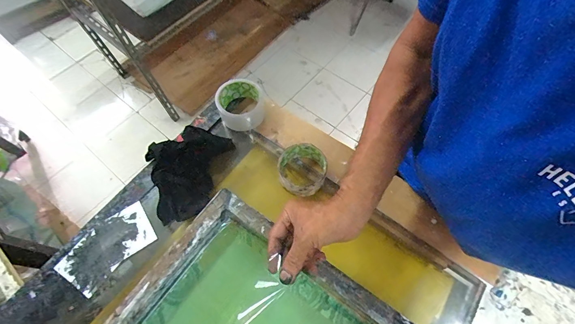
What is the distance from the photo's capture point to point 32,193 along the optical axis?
131.8 centimetres

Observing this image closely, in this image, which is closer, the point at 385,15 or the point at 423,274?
the point at 423,274

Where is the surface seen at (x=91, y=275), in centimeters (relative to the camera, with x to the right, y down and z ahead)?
(-30.3, 17.5, 45.5)

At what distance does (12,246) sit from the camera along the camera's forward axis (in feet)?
1.927

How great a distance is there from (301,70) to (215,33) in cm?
54.6

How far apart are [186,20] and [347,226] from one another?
1.221m

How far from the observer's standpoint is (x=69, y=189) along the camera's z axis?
4.337ft

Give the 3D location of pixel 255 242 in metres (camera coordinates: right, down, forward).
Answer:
(-0.051, 0.129, 0.477)

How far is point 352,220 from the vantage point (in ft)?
1.163

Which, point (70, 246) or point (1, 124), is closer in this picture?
point (70, 246)

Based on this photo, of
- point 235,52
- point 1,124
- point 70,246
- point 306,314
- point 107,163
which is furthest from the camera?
point 235,52

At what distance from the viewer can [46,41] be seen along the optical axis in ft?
5.536

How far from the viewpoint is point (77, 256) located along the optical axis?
467 mm

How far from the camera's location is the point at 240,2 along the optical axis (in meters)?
1.846

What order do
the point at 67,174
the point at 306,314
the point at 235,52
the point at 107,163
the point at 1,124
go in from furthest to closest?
the point at 235,52, the point at 107,163, the point at 67,174, the point at 1,124, the point at 306,314

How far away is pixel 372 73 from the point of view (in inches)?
68.49

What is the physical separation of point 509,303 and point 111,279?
23.53 inches

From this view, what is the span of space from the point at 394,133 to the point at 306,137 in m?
0.219

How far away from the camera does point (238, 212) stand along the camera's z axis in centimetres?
46.5

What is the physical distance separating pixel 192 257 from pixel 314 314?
201 mm

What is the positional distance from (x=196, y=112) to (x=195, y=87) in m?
0.158

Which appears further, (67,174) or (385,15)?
(385,15)

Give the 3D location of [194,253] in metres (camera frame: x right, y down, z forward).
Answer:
(-0.143, 0.139, 0.451)
